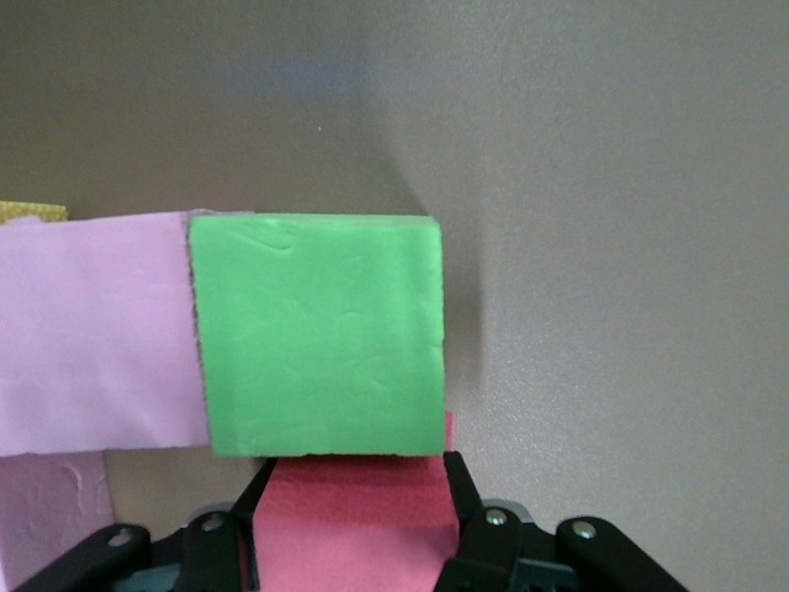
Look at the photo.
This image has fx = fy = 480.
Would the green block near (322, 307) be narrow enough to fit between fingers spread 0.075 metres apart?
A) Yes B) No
A
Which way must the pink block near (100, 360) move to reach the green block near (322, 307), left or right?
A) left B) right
B
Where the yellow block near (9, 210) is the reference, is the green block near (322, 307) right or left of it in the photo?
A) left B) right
B
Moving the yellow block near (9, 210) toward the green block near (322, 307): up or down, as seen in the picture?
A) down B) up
A
